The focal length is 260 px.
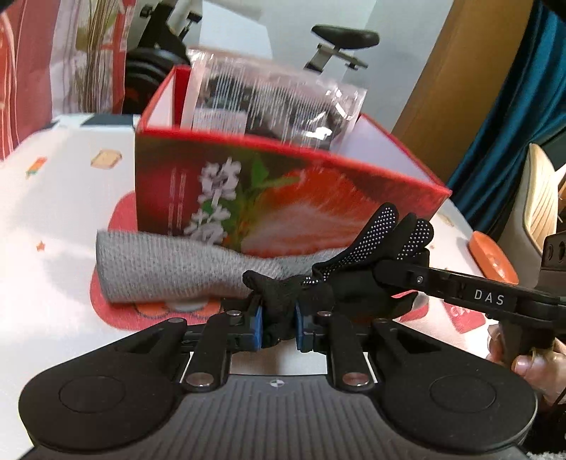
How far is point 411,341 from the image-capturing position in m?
0.08

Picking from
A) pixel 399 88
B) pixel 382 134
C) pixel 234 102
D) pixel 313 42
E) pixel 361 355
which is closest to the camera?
pixel 361 355

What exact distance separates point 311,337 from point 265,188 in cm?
12.0

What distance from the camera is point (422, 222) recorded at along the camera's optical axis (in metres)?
0.20

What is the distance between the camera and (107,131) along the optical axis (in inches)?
13.88

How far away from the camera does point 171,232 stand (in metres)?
0.20

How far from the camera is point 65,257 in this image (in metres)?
0.19

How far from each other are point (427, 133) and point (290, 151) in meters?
0.76

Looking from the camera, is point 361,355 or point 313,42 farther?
point 313,42

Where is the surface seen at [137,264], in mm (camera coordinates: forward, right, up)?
(165, -98, -17)

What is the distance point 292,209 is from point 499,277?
43.6cm

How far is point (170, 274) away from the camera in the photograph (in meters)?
0.17

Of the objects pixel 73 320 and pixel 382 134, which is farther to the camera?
pixel 382 134

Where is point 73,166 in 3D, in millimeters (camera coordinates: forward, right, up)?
(270, -278, 100)

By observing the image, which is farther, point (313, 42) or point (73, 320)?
point (313, 42)

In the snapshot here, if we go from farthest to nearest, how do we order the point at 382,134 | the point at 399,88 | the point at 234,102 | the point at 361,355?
the point at 399,88 > the point at 382,134 > the point at 234,102 > the point at 361,355

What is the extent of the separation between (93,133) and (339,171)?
15.87 inches

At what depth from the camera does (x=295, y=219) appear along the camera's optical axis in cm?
21.9

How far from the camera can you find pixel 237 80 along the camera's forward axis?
289 mm

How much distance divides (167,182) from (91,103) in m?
0.59

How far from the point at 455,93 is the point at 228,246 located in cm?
84.0

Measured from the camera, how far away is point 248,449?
0.04m

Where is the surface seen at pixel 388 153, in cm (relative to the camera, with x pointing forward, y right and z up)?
(33.2, 15.3, 12.0)
